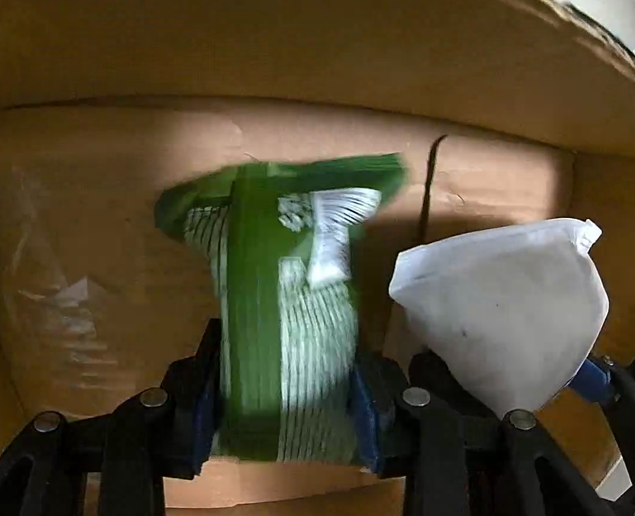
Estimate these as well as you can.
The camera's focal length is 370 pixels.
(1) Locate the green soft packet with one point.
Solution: (287, 304)
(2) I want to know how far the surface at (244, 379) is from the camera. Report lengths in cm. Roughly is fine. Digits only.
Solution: 9
